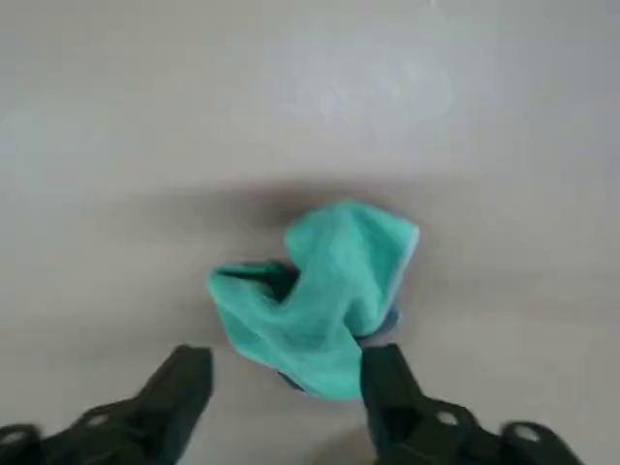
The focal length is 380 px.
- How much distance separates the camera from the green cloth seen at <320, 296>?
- The green cloth seen at <320, 296> sits about 0.209 m away.
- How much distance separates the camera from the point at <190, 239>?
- The point at <190, 239> sits about 0.245 m away.
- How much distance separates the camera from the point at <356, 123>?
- The point at <356, 123> sits about 0.223 m away.
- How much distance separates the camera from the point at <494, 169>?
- The point at <494, 169> sits about 0.226 m away.
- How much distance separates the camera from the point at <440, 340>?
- The point at <440, 340> sits about 0.255 m away.
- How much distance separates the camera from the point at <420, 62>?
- The point at <420, 62> sits about 0.213 m away.
